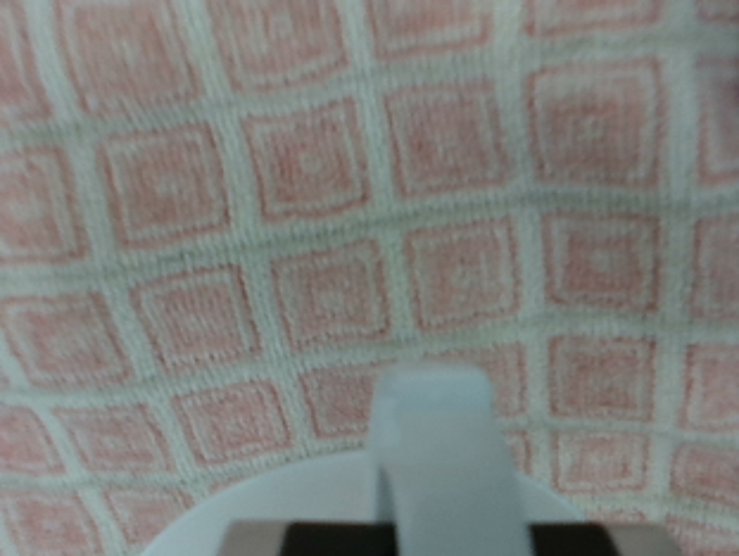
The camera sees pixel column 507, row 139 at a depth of 11 cm.
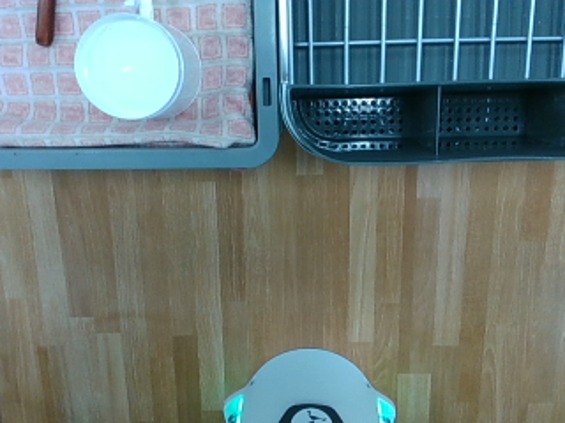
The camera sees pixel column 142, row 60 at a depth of 34 cm.
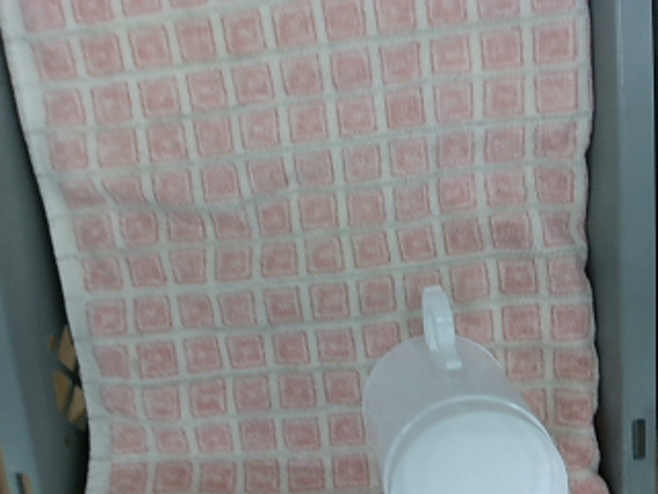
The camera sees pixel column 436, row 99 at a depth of 28 cm.
